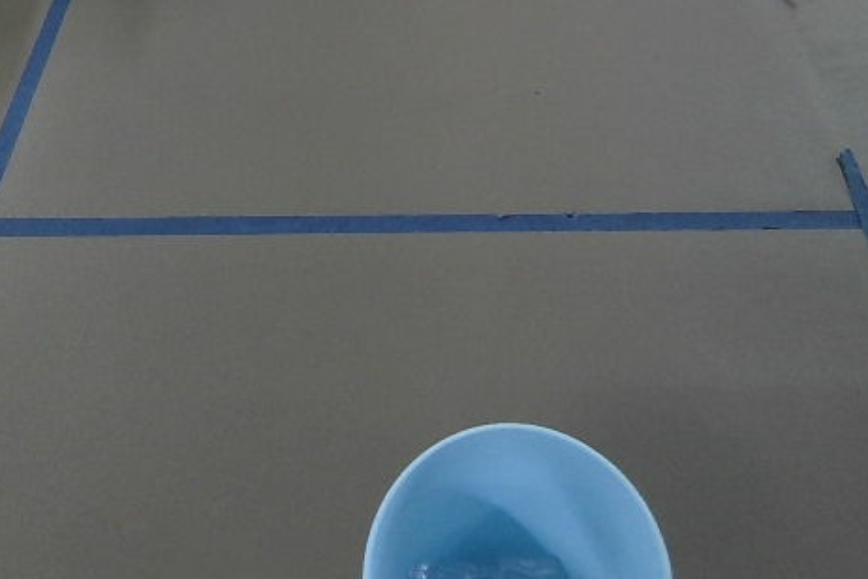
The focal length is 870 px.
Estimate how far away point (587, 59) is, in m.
0.46
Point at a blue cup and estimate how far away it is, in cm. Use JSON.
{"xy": [498, 491], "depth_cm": 26.1}
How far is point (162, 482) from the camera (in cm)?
31.4
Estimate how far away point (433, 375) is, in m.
0.34
